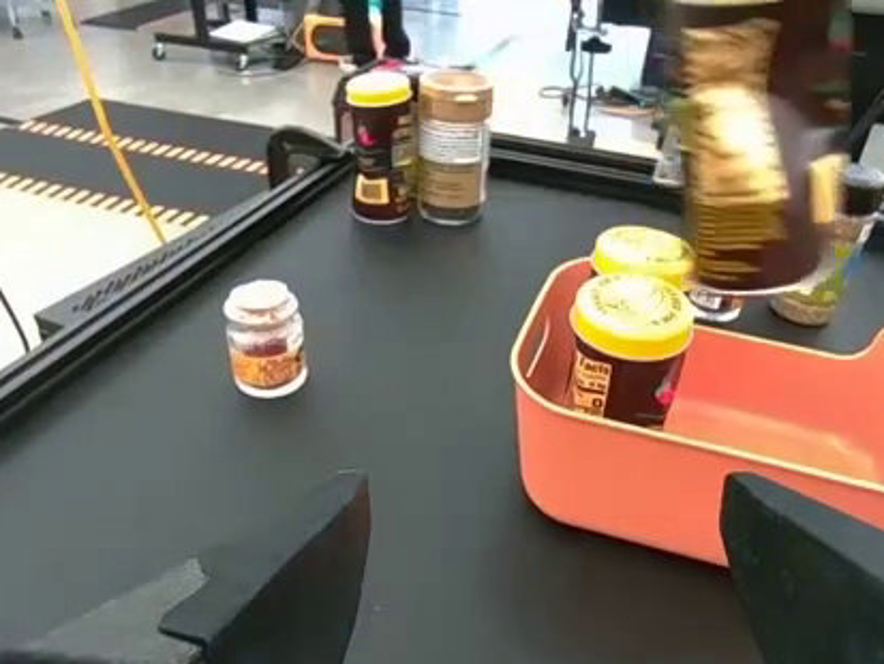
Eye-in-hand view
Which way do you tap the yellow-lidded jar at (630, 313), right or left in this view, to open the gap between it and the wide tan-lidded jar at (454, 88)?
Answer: Right.
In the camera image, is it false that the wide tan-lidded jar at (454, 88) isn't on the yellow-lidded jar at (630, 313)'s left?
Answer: Yes.
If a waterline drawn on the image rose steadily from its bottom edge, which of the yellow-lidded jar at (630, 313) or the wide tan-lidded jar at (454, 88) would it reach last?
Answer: The wide tan-lidded jar.
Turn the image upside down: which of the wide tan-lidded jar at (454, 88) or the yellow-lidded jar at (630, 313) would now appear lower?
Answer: The wide tan-lidded jar.
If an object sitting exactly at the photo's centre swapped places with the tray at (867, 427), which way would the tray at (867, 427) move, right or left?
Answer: Left.
